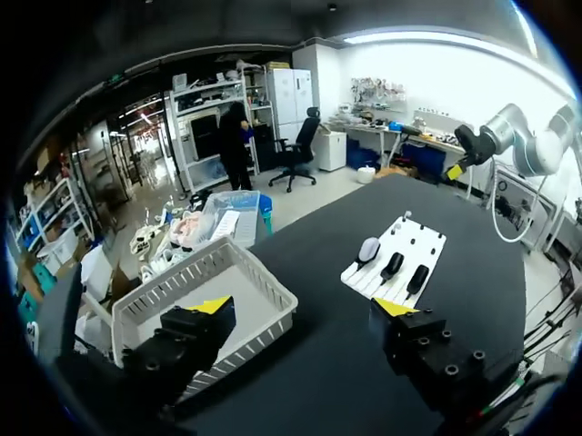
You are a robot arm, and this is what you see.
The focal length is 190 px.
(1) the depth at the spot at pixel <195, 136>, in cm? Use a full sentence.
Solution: From the lens, the spot at pixel <195, 136> is about 228.5 centimeters away.
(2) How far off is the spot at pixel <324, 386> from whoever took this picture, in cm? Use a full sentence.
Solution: Relative to the camera, the spot at pixel <324, 386> sits at a depth of 20.8 centimeters.
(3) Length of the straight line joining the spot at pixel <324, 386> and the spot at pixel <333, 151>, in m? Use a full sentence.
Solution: The actual distance between the spot at pixel <324, 386> and the spot at pixel <333, 151> is close to 3.013 meters.
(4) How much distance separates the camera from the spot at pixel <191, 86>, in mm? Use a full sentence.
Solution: The distance from the camera to the spot at pixel <191, 86> is 1889 millimeters.
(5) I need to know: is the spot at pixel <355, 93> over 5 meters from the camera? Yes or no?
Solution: No.
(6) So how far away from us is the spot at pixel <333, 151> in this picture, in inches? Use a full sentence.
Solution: The distance from the camera to the spot at pixel <333, 151> is 111.0 inches.
